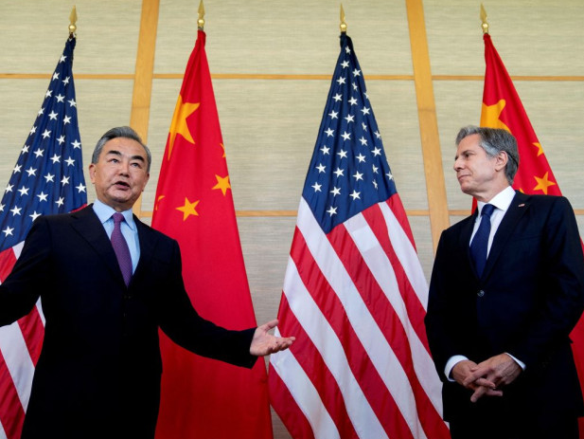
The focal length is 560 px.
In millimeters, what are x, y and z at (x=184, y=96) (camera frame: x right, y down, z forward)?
(-540, -616, 2805)

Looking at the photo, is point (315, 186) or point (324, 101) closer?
point (315, 186)

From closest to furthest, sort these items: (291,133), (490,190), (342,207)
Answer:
(490,190)
(342,207)
(291,133)

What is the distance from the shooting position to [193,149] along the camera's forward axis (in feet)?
8.91

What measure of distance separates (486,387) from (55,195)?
196 cm

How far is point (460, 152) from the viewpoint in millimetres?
2247

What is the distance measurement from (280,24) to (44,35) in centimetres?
147

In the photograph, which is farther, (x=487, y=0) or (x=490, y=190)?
(x=487, y=0)

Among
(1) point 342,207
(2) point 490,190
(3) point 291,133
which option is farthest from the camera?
(3) point 291,133

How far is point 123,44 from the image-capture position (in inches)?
135

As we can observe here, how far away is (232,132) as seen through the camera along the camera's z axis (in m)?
3.27

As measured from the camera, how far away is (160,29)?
11.4 ft

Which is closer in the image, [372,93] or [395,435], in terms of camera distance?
[395,435]

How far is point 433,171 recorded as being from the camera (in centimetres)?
324

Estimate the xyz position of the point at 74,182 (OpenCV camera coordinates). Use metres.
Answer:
(-1.01, -0.17, 2.59)

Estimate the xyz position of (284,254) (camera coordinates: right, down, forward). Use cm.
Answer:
(-4, 19, 307)

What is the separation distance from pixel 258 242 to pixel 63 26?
1.85 metres

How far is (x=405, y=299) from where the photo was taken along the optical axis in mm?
2526

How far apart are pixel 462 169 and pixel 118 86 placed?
211 cm

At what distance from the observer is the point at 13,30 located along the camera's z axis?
11.3ft

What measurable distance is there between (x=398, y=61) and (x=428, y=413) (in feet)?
6.93

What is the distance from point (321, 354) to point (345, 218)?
0.62 meters

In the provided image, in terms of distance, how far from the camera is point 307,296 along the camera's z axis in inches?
98.2
